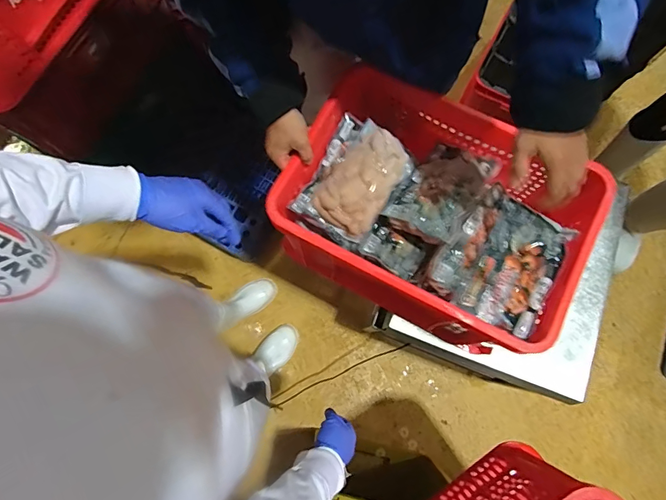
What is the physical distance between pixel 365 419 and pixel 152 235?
92.8 centimetres

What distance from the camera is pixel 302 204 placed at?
29.85 inches

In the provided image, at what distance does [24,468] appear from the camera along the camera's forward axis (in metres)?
0.16

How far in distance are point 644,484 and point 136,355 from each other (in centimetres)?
162.1

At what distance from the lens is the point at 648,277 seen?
1378mm

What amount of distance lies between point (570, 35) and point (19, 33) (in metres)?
0.93

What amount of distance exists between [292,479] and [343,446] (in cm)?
12.9

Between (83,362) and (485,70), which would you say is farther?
(485,70)

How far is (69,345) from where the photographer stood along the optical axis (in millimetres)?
201

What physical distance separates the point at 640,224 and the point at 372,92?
100.8 centimetres

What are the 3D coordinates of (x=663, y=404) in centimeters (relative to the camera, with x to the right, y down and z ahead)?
(103.6, 48.2, 127.3)

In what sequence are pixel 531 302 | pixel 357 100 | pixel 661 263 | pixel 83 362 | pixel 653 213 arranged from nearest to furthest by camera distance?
pixel 83 362 < pixel 531 302 < pixel 357 100 < pixel 653 213 < pixel 661 263

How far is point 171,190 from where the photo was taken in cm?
46.0

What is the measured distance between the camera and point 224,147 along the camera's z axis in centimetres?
142.2

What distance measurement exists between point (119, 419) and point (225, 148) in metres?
1.33

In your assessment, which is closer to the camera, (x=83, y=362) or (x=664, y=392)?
(x=83, y=362)

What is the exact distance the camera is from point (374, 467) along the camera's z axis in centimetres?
126.6

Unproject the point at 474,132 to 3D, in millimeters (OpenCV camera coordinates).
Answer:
(261, -216, 747)

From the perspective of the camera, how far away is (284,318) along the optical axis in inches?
54.38

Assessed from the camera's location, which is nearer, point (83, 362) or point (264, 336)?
point (83, 362)

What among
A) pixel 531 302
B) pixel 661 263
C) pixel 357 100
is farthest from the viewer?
pixel 661 263

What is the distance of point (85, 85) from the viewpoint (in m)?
0.98

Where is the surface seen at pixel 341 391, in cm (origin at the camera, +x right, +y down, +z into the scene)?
(2.9, 45.1, 129.6)
